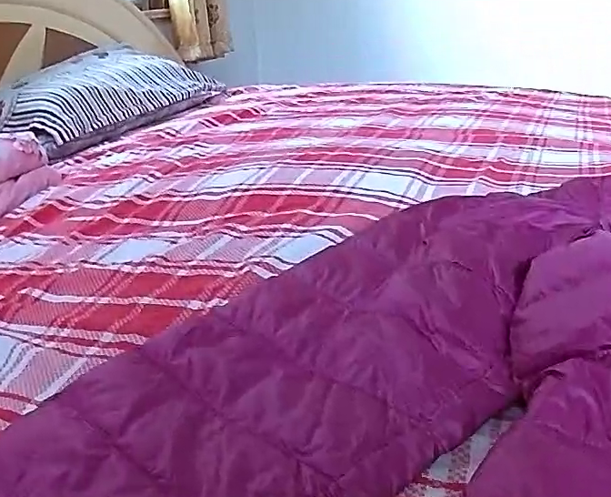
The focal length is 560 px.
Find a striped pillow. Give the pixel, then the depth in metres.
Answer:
(87, 93), 1.097 metres

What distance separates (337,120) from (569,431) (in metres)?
0.78

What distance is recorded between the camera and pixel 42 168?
0.78 metres

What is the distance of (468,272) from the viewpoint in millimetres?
280

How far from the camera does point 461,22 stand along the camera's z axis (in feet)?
7.12

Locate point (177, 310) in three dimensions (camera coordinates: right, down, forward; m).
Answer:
(-0.078, 0.034, 0.334)

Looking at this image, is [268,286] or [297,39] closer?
[268,286]

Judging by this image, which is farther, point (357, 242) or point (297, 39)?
point (297, 39)

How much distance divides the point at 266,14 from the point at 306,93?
1332mm

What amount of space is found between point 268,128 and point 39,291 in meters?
0.55

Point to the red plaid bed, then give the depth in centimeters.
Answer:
(251,184), 57.0 centimeters

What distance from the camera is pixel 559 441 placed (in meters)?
0.16

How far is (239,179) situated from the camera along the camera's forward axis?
1.945 ft

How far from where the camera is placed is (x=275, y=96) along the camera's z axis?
1361 mm

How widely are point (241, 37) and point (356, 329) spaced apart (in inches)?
95.36

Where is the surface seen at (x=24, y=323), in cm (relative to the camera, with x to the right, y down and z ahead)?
(-20.0, 3.8, 35.9)

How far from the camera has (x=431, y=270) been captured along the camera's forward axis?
29.0cm

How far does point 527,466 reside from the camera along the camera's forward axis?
0.16 meters

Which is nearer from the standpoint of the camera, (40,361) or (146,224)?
(40,361)
